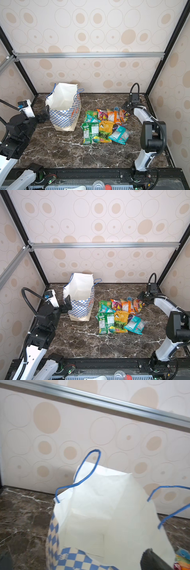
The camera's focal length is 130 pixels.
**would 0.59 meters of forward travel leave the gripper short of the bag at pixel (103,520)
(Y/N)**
N

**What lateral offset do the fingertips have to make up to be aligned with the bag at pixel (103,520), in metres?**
Maybe 0.11 meters to the right.

